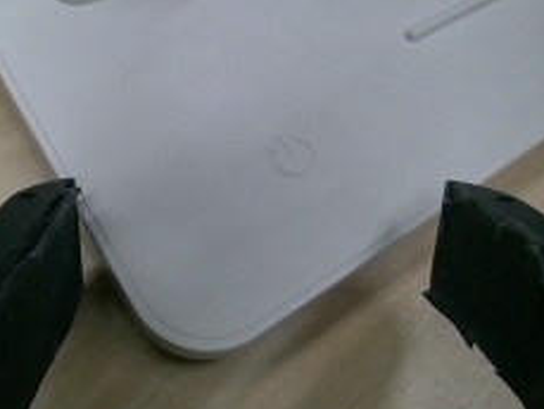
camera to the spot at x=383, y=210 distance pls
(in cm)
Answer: 10.2 centimetres
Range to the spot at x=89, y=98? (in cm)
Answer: 9.8 centimetres
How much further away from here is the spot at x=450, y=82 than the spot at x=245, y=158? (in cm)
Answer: 2.2 centimetres
